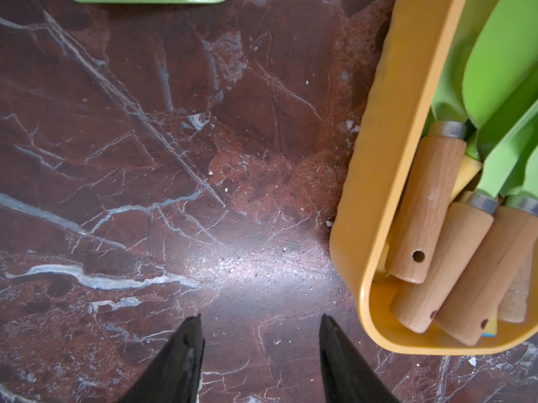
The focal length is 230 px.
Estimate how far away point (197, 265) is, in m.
0.175
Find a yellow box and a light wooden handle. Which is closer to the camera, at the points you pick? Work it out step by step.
Yellow box: at (425, 21), depth ≈ 10.7 cm
Light wooden handle: at (474, 298), depth ≈ 13.2 cm
Comparison: 10.7 < 13.2
Closer to the camera: yellow box
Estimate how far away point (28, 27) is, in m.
0.122
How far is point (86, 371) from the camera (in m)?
0.182
